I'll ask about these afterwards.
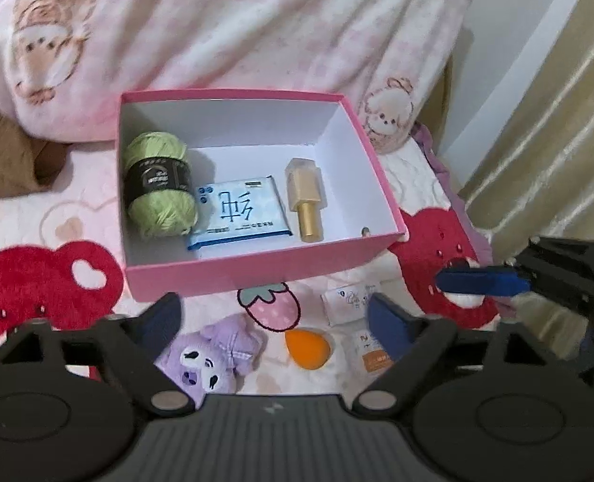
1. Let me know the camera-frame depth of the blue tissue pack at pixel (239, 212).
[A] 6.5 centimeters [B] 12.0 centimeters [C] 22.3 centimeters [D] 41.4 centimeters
[D] 41.4 centimeters
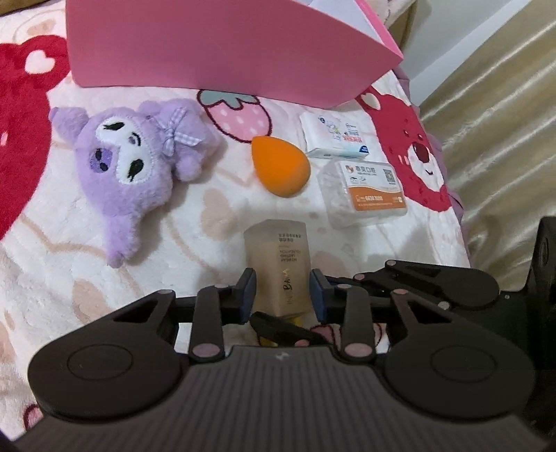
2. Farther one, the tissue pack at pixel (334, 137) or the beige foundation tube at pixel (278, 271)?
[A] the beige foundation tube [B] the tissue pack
[B] the tissue pack
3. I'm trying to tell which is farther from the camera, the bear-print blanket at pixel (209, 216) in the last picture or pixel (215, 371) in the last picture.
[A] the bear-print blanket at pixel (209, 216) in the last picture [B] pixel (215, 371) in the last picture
[A] the bear-print blanket at pixel (209, 216) in the last picture
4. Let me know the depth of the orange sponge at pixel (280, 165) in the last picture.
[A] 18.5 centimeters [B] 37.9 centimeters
[A] 18.5 centimeters
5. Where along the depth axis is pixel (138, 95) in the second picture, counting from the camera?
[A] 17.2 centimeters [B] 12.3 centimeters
[A] 17.2 centimeters
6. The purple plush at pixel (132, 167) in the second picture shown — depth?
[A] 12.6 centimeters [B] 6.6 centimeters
[A] 12.6 centimeters
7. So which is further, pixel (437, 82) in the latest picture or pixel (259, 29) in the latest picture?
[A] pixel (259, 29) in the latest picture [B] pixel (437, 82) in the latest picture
[B] pixel (437, 82) in the latest picture
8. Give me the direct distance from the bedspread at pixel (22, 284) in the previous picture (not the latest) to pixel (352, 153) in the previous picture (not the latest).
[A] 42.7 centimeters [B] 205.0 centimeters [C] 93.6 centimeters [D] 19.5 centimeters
[A] 42.7 centimeters
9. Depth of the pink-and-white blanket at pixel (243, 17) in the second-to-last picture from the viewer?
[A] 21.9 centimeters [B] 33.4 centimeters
[B] 33.4 centimeters
